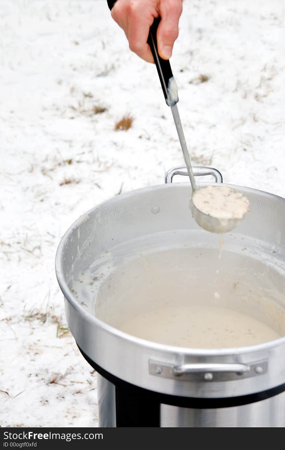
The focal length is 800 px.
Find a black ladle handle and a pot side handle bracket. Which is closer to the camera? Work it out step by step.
Black ladle handle: pixel (159, 60), depth ≈ 119.6 cm
Pot side handle bracket: pixel (208, 371), depth ≈ 99.3 cm
Comparison: 99.3 < 119.6
Closer: pot side handle bracket
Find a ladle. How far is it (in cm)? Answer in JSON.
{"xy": [172, 103], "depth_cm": 118.1}
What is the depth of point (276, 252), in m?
1.365
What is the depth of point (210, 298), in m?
1.393
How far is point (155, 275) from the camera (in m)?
1.371
